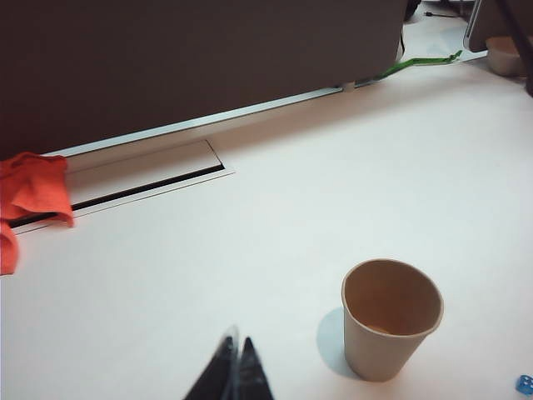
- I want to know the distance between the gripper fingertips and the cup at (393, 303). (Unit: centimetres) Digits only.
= 27.8
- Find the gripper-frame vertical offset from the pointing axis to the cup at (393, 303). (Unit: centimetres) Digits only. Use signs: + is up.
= -16.7
